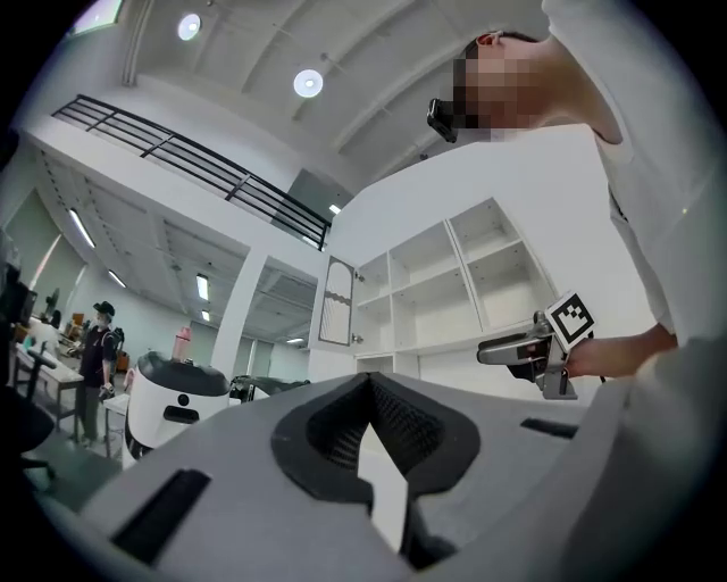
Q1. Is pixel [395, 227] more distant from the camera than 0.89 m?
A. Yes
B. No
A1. A.

